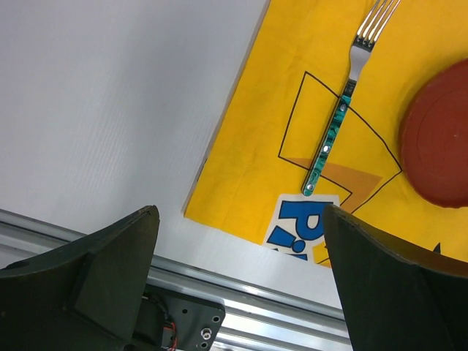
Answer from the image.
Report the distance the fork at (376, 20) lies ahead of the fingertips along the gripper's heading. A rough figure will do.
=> Around 23 centimetres to go.
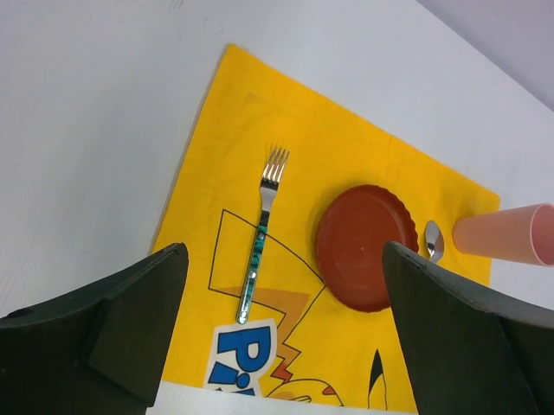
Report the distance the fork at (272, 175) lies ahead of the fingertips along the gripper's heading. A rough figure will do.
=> Around 22 centimetres to go.
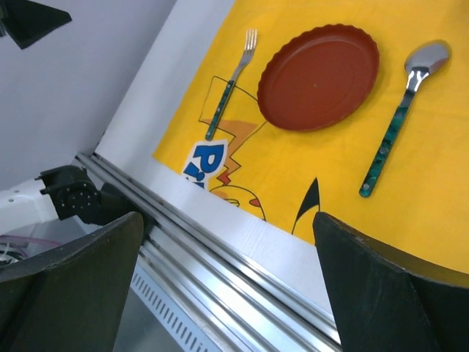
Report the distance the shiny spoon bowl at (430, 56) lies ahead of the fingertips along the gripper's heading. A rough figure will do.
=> Around 24 centimetres to go.
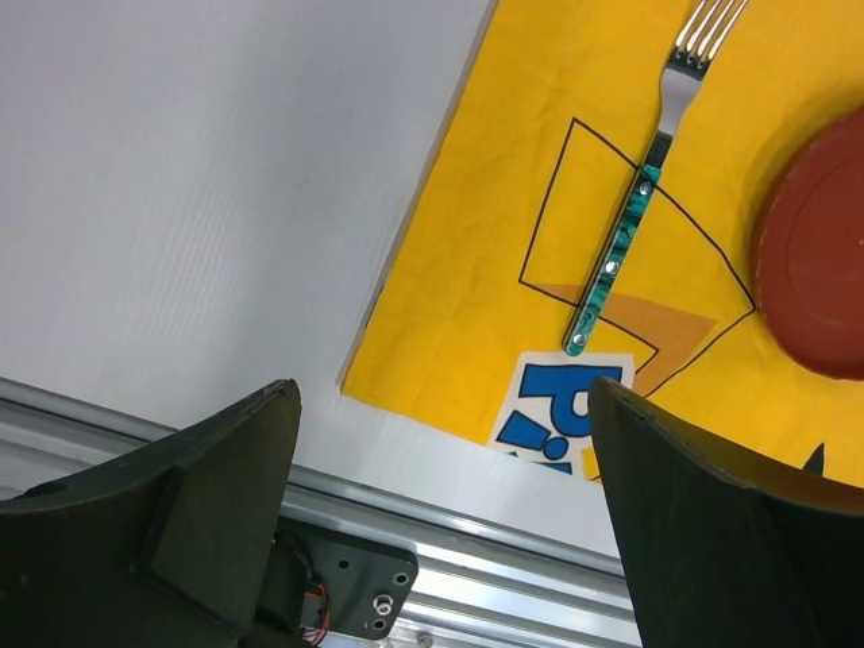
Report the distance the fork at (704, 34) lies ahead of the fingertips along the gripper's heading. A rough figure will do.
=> Around 21 centimetres to go.
